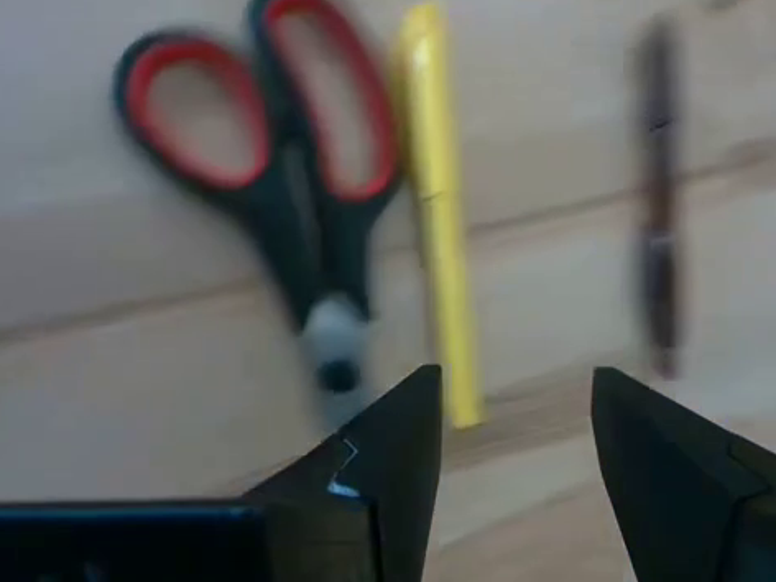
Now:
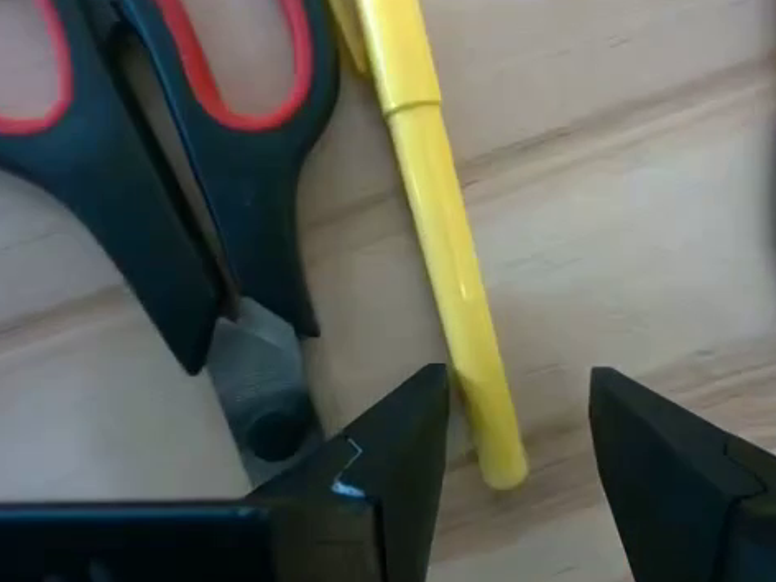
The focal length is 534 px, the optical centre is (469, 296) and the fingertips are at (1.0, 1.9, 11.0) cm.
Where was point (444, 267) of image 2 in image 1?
[451, 291]
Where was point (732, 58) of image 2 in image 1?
[612, 187]
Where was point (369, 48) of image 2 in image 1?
[422, 159]
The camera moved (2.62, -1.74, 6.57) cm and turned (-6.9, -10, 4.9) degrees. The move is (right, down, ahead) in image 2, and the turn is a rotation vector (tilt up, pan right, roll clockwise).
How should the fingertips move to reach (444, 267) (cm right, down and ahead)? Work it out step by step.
Match in image 1: (451, 291)
Lens distortion: small
With the camera's turn undone = (451, 291) rotated by (6.9, 10, -4.9) degrees = (542, 223)
Disparity in x = 542 − 444 = 98 px
Pixels from centre = 542 − 469 = 73 px
Depth = (focal length × move right − pixels from centre × move ahead) / disparity = (534 × 2.62 − 73 × 6.57) / 98 = (1399.08 − 479.61) / 98 = 919.47 / 98 = 9.4 cm
Right of the camera = (x − centre x) × depth / focal length = (444 − 469) × 9.4 / 534 = -0.4 cm
Down from the camera = (y − centre y) × depth / focal length = (267 − 296) × 9.4 / 534 = -0.5 cm
Offset = (right, down, depth) − fingertips = (-0.4, -0.5, 9.4) − (1.0, 1.9, 11.0) = (-1.4, -2.4, -1.6) cm
Would the fingertips close on that exact spot? no
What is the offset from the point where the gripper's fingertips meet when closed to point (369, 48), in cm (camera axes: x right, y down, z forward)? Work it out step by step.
Match in image 1: (422, 159)
Lens distortion: small
With the camera's turn undone = (422, 159) rotated by (6.9, 10, -4.9) degrees = (501, 89)
Disparity in x = 501 − 369 = 132 px
Pixels from centre = 501 − 469 = 32 px
Depth = (focal length × move right − pixels from centre × move ahead) / disparity = (534 × 2.62 − 32 × 6.57) / 132 = (1399.08 − 210.24) / 132 = 1188.84 / 132 = 9.0 cm
Right of the camera = (x − centre x) × depth / focal length = (369 − 469) × 9.0 / 534 = -1.7 cm
Down from the camera = (y − centre y) × depth / focal length = (48 − 296) × 9.0 / 534 = -4.2 cm
Offset = (right, down, depth) − fingertips = (-1.7, -4.2, 9.0) − (1.0, 1.9, 11.0) = (-2.7, -6.1, -2.0) cm
Would the fingertips close on that exact spot? no
